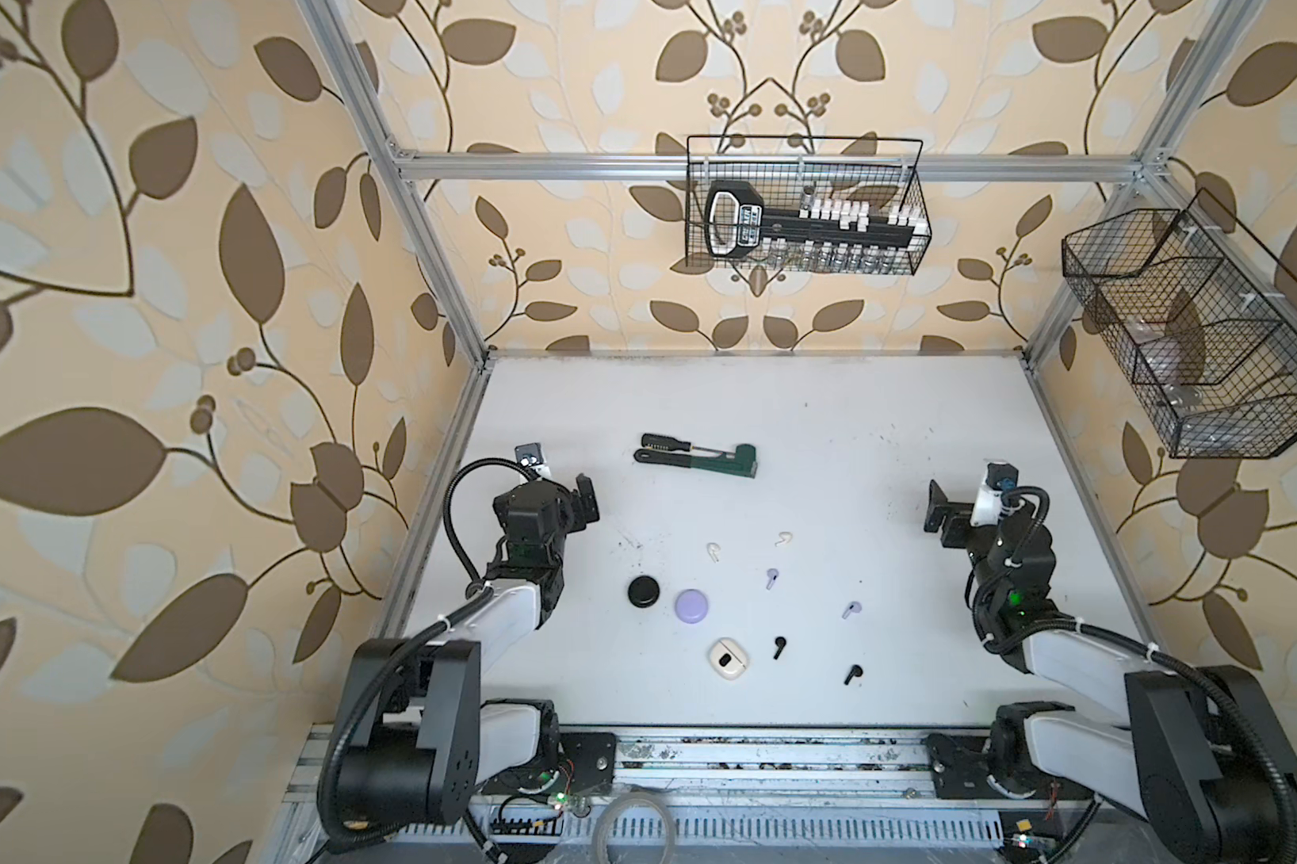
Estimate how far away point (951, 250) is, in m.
1.060
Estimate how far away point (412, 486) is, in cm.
97.5
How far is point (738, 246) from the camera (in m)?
0.884
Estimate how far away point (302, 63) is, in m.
0.779
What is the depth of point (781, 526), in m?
0.988
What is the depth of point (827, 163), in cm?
91.2
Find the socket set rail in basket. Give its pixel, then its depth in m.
(821, 231), 0.846 m
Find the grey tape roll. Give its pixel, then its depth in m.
(646, 800), 0.690 m
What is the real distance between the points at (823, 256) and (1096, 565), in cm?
66.4
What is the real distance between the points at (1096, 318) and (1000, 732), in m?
0.569
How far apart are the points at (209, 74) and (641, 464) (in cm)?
74.7
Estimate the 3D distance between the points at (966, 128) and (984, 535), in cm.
61.4
